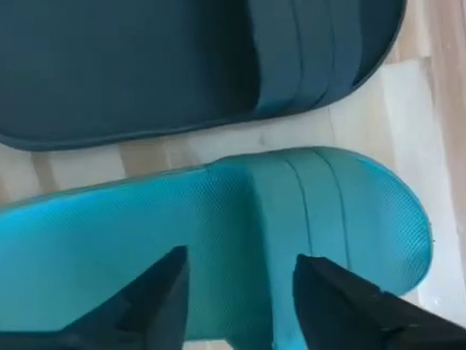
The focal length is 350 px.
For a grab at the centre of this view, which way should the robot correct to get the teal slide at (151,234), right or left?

Left.

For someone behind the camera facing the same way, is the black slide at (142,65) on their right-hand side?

No.

